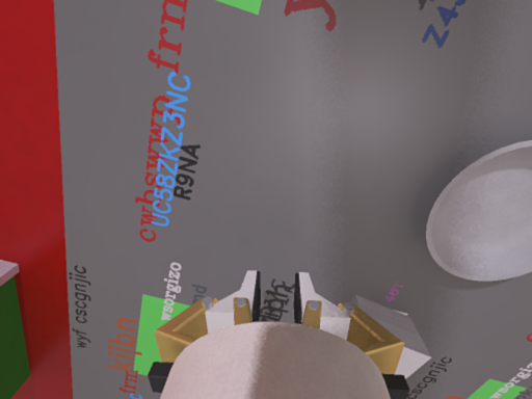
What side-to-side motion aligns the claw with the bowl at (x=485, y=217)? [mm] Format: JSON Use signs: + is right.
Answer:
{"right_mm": 120}
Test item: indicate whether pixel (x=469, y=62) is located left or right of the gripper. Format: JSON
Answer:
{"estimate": "right"}
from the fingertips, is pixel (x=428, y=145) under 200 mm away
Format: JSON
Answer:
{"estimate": true}
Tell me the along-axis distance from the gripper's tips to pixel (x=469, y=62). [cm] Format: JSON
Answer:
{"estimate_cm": 3.5}
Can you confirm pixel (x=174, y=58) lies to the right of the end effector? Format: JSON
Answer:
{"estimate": false}
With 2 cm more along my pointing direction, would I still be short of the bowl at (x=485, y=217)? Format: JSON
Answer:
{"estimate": true}
